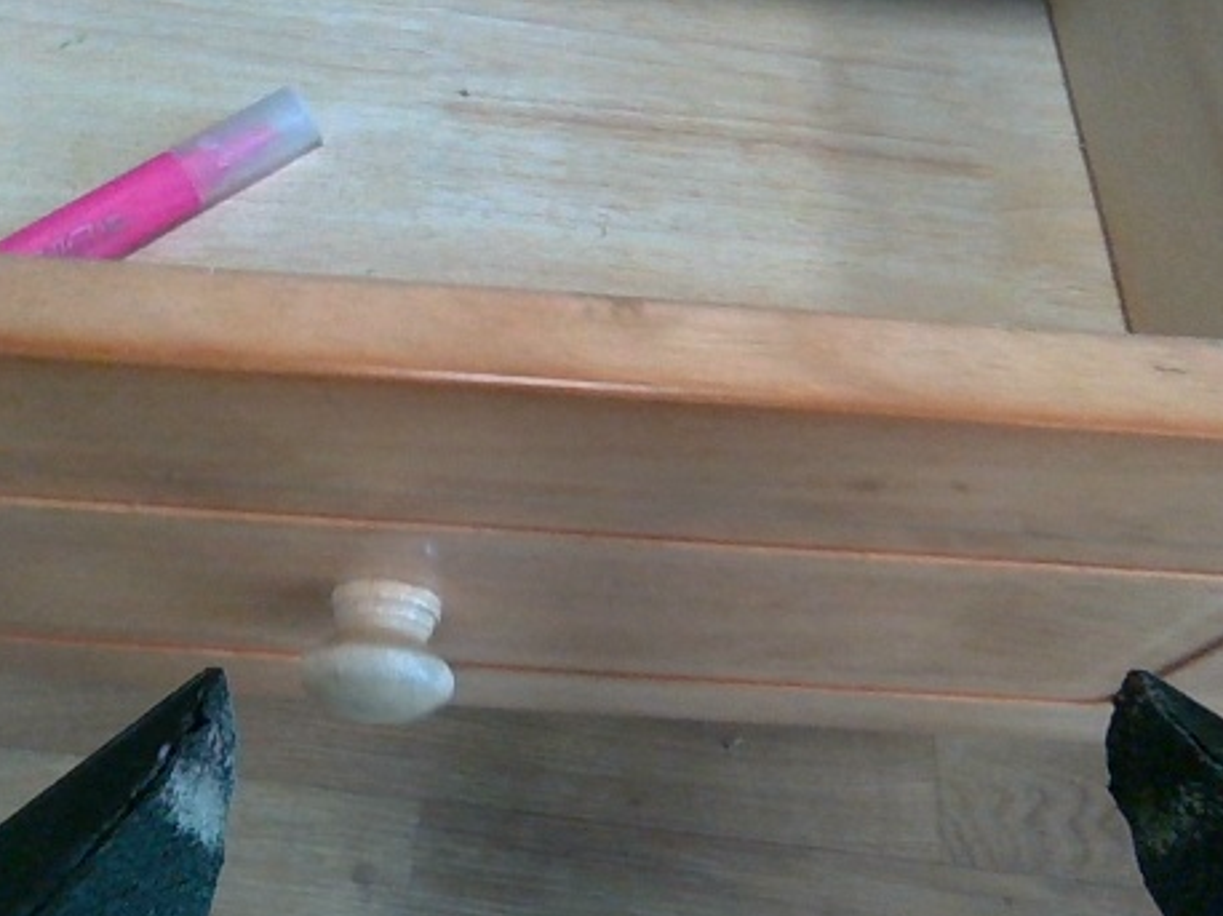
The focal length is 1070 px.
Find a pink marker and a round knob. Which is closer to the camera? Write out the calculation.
Pink marker: pixel (153, 198), depth ≈ 24.5 cm
Round knob: pixel (372, 674), depth ≈ 15.9 cm
Compare the depths: 15.9 < 24.5
Closer to the camera: round knob
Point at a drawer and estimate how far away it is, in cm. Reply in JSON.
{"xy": [842, 247], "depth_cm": 26.1}
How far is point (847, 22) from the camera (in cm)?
29.7
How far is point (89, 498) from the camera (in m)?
0.145
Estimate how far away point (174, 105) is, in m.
0.271
